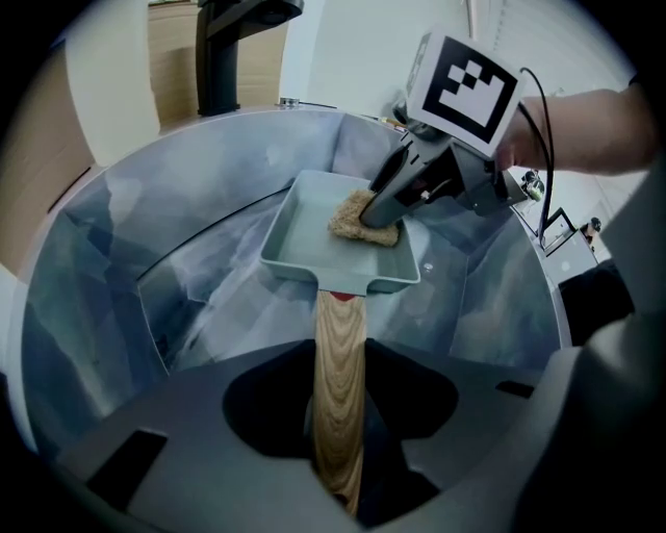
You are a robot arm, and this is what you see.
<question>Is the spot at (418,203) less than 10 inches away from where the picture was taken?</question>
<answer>yep</answer>
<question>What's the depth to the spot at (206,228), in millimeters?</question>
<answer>186 millimeters</answer>
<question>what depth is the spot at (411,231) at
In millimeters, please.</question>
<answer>253 millimeters</answer>
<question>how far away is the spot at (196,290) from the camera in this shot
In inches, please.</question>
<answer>5.4 inches</answer>
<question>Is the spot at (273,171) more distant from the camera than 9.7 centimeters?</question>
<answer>yep</answer>
